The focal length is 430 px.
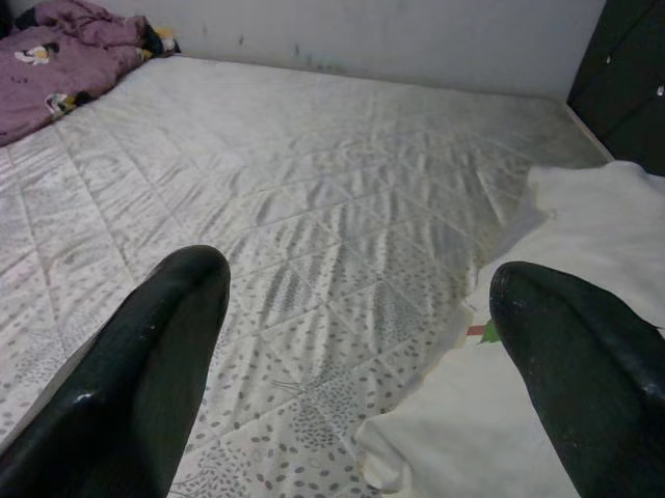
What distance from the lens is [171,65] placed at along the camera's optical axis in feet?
4.28

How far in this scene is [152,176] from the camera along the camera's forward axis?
77.7 cm

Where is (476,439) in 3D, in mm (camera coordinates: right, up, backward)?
(107, -147, -324)

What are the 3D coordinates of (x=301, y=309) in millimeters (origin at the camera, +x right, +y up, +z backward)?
(-45, -79, -545)

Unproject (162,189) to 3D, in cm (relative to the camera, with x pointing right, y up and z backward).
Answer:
(-30.8, 10.4, -74.7)

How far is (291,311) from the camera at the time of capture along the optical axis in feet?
1.77

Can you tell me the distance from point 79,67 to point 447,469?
1.28m

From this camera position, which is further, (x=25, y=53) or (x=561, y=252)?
(x=25, y=53)

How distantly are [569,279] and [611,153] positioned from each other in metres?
1.11

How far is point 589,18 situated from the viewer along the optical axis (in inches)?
45.55

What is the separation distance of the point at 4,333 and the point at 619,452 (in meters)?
0.60

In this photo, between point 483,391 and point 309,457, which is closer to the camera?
point 483,391

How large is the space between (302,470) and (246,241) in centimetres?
35.2

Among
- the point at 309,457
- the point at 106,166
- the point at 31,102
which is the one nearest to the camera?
the point at 309,457

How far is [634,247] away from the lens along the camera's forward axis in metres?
0.42

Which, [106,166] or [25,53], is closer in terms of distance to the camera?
[106,166]

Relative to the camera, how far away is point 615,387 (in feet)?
0.20

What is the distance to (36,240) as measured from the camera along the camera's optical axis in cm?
61.6

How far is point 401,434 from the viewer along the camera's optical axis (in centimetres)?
35.8

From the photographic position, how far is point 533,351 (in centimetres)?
8.6

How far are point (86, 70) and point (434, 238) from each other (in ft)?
3.39

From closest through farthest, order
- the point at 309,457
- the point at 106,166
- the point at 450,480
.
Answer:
the point at 450,480
the point at 309,457
the point at 106,166

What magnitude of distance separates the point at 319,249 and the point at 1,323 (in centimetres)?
40.5
